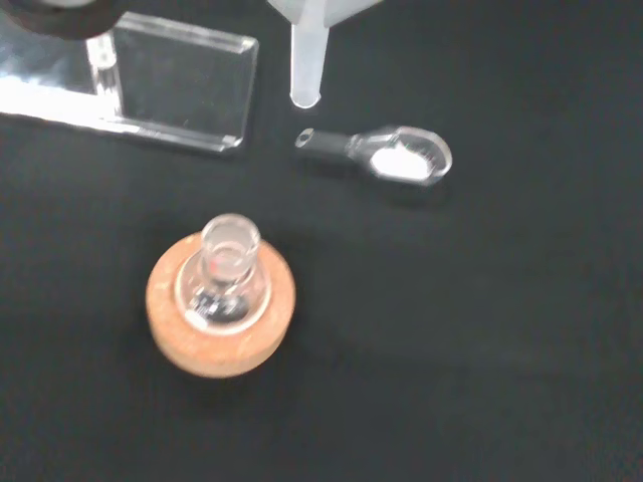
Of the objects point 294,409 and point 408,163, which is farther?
point 408,163

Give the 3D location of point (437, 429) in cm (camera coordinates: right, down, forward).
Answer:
(6.4, 10.7, 35.1)

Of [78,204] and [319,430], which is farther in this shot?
[78,204]

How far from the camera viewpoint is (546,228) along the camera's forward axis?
433 millimetres

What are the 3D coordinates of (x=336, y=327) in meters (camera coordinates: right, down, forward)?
(0.007, 0.052, 0.367)

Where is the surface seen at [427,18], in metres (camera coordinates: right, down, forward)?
(0.085, -0.184, 0.509)

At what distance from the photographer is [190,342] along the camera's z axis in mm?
317

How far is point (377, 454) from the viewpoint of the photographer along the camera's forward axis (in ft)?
1.108

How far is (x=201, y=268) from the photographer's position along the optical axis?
30.9cm

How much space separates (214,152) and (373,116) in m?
0.120

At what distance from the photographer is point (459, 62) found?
492 millimetres

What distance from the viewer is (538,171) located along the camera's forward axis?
1.496ft

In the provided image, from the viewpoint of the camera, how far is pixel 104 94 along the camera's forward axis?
0.410m

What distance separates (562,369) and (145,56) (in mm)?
346

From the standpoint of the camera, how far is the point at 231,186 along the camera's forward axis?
0.398 meters

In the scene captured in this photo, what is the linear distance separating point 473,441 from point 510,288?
0.345 ft

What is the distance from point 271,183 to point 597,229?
234mm

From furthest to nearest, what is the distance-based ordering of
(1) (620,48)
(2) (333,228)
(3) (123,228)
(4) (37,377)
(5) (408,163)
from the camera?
1. (1) (620,48)
2. (5) (408,163)
3. (2) (333,228)
4. (3) (123,228)
5. (4) (37,377)

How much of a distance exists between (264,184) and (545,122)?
0.231 metres

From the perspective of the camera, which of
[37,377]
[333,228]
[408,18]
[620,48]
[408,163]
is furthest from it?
[620,48]

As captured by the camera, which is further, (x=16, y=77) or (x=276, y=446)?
(x=16, y=77)

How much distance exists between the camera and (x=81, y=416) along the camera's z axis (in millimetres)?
318

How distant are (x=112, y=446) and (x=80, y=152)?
0.182 m
